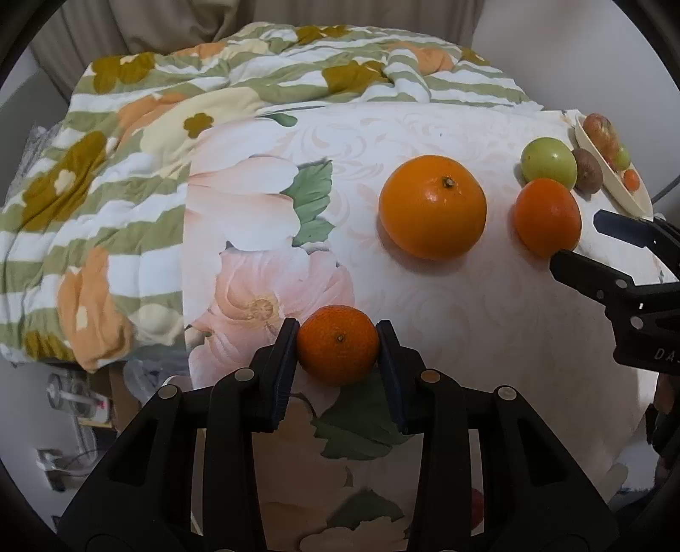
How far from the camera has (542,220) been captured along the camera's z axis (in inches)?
4.95

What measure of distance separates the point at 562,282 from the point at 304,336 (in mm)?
139

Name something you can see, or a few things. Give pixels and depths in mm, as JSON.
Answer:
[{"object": "small mandarin", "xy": [338, 350], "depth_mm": 95}]

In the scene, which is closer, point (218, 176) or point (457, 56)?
point (218, 176)

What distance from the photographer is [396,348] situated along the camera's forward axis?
0.092 meters

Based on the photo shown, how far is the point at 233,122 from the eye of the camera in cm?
19.6

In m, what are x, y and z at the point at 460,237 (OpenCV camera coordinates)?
(0.058, -0.011, 0.115)

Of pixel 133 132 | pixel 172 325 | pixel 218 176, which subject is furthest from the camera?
pixel 133 132

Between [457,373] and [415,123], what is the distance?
0.200 metres

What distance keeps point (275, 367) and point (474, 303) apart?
0.379 ft

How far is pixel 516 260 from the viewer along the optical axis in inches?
5.88

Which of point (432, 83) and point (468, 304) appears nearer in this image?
point (468, 304)

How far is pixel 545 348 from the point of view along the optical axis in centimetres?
12.3

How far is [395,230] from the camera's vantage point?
0.409ft

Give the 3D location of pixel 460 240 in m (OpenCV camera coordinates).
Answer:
(0.059, -0.009, 0.117)

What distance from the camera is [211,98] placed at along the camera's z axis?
0.447 metres

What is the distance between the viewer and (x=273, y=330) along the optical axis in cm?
12.6

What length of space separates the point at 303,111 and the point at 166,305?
0.337 m
